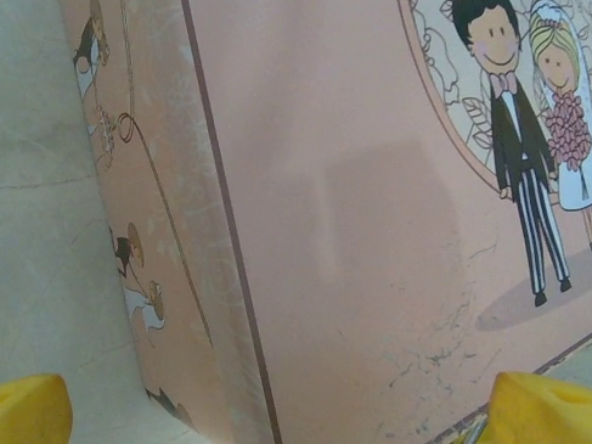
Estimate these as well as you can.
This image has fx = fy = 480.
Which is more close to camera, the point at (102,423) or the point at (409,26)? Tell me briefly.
The point at (409,26), by the look of it.
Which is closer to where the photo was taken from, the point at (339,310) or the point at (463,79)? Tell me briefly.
Going with the point at (339,310).
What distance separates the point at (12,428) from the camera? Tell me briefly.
73 mm or so.
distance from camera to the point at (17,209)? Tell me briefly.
It's roughly 141 mm from the lens.
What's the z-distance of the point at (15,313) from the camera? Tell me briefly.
It's roughly 137 mm from the lens.
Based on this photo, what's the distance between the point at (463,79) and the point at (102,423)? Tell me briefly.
About 149 mm.
